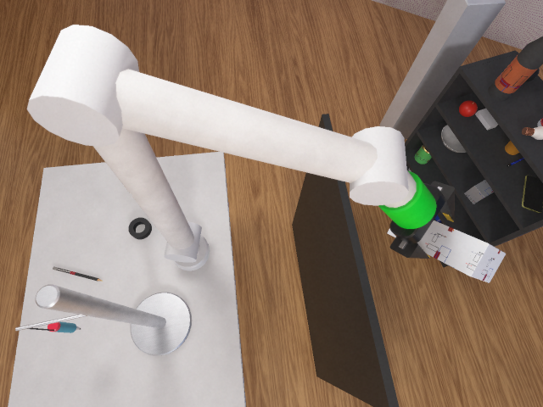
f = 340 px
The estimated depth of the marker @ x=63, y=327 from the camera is 23.4 in.
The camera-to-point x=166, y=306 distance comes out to 33.2 in.
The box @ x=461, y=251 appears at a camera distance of 23.0 in.
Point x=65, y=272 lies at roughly 34.5 in from the camera.
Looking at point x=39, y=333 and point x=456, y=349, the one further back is point x=456, y=349.
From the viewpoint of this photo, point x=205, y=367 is 31.7 in away.
